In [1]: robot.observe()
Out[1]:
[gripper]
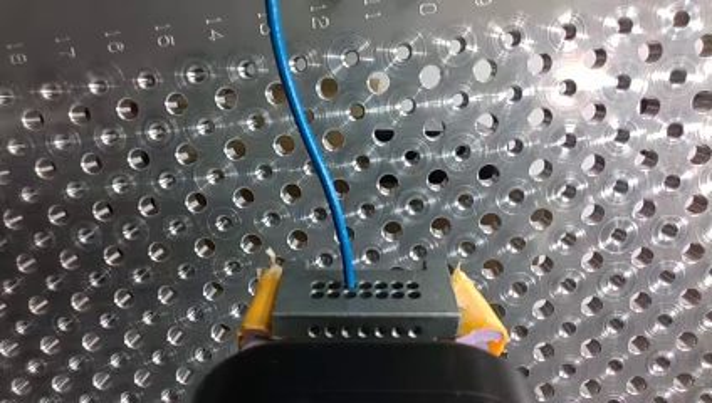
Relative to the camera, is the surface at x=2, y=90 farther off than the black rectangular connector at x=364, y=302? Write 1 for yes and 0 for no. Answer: 1
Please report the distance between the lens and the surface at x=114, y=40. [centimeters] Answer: Roughly 19.5 cm
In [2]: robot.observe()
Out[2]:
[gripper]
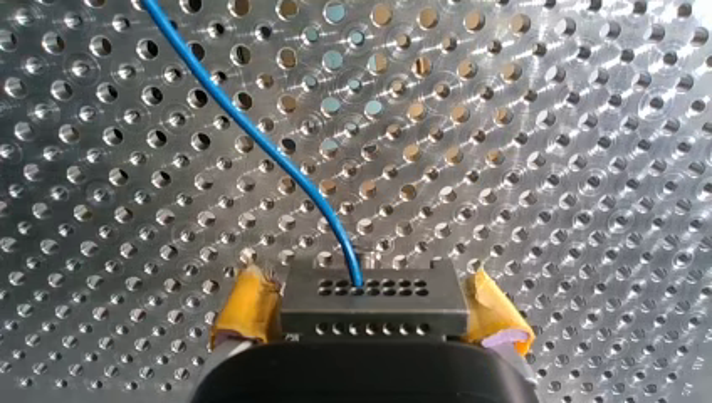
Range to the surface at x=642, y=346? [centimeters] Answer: Roughly 29.6 cm
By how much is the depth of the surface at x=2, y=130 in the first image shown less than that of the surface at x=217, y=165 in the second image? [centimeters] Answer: 3.8 cm
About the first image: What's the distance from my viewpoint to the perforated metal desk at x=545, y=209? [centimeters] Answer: Roughly 20.5 cm
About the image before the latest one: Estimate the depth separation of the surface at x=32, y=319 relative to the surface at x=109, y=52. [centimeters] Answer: Roughly 3.2 cm
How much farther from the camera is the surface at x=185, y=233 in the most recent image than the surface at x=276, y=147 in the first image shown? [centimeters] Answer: 5.8 cm
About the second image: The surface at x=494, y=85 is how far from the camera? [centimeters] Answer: Roughly 23.1 cm
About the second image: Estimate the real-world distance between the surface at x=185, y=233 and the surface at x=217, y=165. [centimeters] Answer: Roughly 4.3 cm
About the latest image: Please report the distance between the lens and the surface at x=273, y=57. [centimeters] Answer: Roughly 22.4 cm
